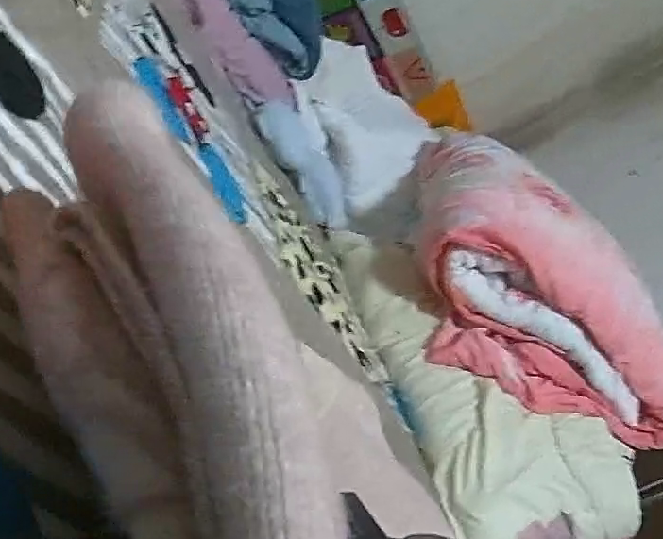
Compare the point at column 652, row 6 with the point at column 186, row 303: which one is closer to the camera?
The point at column 186, row 303.

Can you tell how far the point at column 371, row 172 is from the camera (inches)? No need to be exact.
About 54in.

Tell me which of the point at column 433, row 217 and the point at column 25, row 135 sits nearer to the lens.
The point at column 25, row 135.

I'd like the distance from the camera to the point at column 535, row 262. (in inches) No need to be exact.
About 42in.

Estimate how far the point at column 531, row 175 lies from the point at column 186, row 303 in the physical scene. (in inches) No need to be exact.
About 49in.

